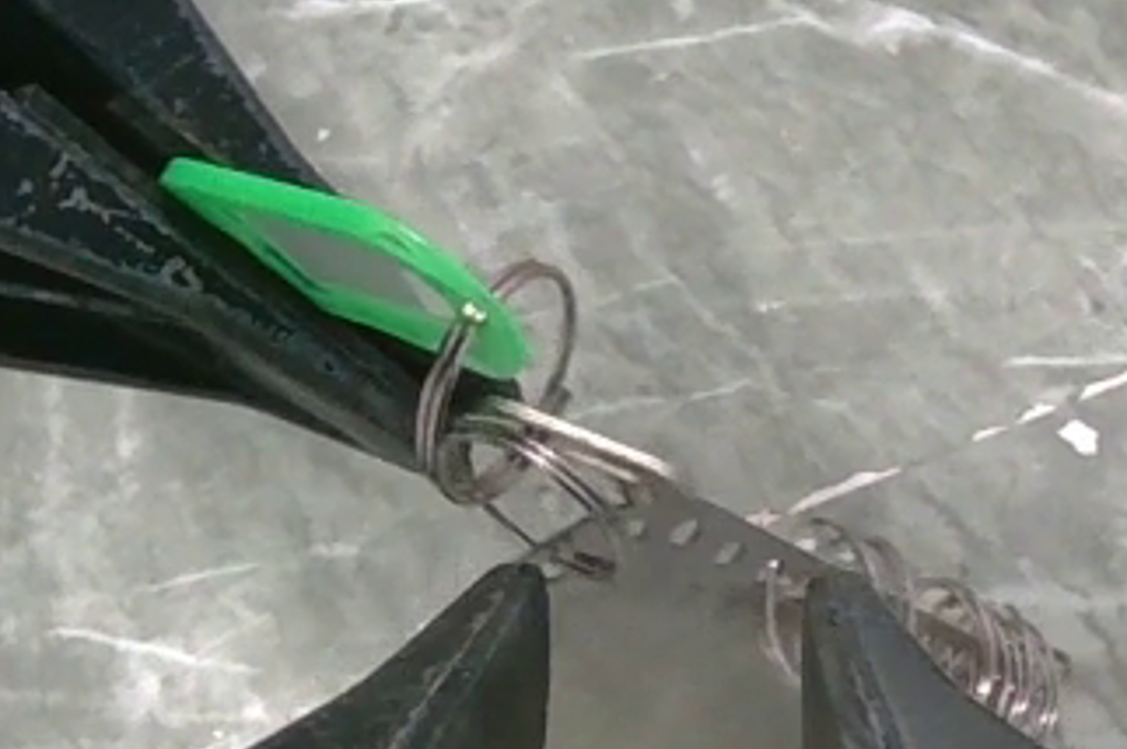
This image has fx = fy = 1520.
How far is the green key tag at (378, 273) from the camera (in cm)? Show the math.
Physical size ~ 3.8 cm
Edge pixels: (168, 169), (531, 350)
Apparent size = sqrt((531 - 168)**2 + (350 - 169)**2) = 406 px
Distance from the camera = focal length * physical size / apparent size = 1520 * 3.8 / 406 = 14.2 cm
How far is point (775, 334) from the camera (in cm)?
33.9
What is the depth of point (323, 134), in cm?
39.2
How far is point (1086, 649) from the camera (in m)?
0.29
